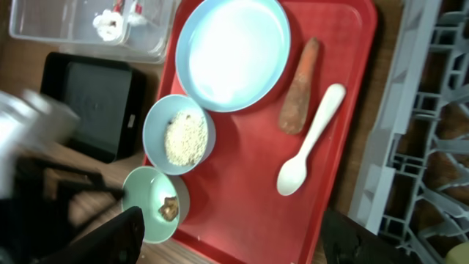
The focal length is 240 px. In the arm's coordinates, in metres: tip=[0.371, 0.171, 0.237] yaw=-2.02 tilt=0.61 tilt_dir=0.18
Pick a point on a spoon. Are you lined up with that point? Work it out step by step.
Spoon: at (308, 149)
Going straight down, the gripper lands at: (301, 167)
Error right in the picture ≈ 0.009 m
Error up in the picture ≈ 0.023 m
Picture right, in the arm's axes = (cos(yaw), sin(yaw)) = (cos(-2.02), sin(-2.02)) = (-0.434, -0.901)
Picture up, in the arm's axes = (-sin(yaw), cos(yaw)) = (0.901, -0.434)
Move = error right * picture right + error up * picture up = 0.009 * (-0.434, -0.901) + 0.023 * (0.901, -0.434) = (0.017, -0.018) m
New position = tip + move = (0.371, 0.171) + (0.017, -0.018) = (0.388, 0.153) m
Length of the move = sqrt(0.017^2 + (-0.018)^2) = 0.025 m
Lined up (within 0.02 m)? 0.025 >= 0.02, so no
